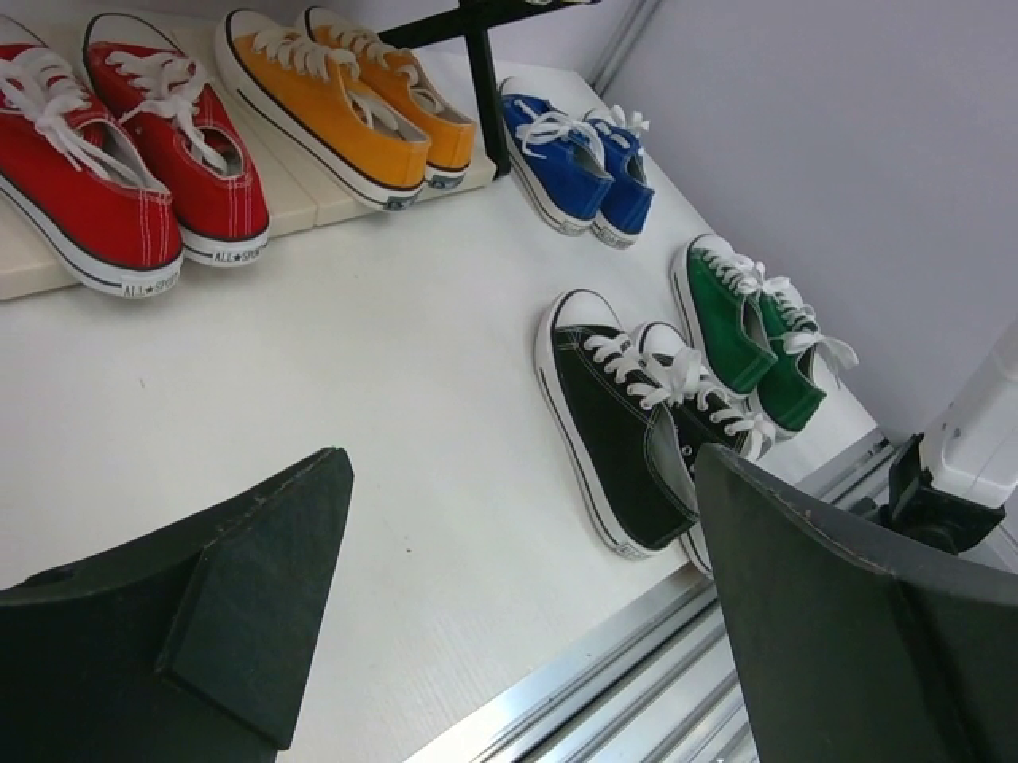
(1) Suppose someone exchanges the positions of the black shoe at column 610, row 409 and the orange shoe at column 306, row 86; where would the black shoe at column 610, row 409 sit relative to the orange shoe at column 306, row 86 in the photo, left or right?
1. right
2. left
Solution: 2
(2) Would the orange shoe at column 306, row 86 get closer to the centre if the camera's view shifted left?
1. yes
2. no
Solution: 1
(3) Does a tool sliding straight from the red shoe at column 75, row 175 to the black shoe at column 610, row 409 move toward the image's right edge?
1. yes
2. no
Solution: 1
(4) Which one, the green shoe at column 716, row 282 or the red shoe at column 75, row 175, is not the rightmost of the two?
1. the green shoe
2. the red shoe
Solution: 2
